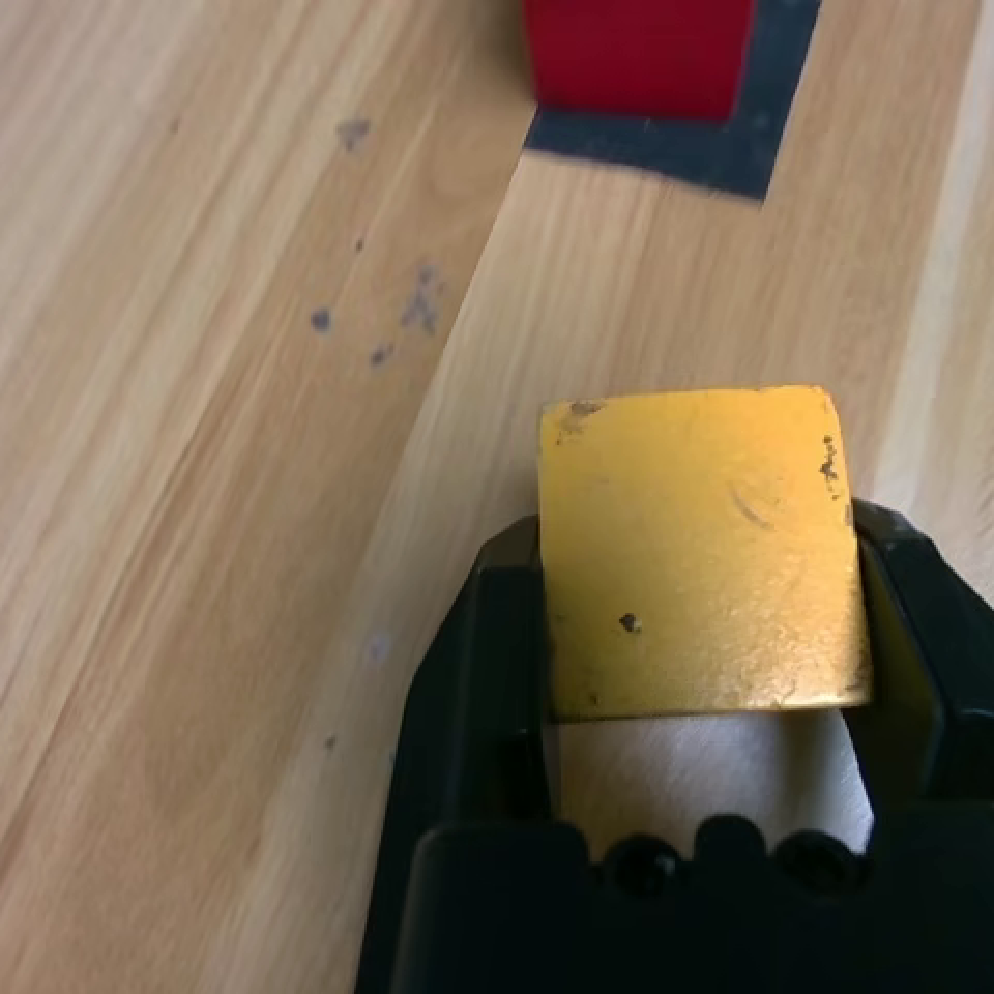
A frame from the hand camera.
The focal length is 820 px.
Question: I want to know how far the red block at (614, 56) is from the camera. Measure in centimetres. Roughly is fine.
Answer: 15cm

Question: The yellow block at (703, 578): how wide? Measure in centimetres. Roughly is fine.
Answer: 4cm

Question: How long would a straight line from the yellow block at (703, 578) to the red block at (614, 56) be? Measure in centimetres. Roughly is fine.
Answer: 11cm

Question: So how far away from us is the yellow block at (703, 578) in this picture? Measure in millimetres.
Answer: 100mm

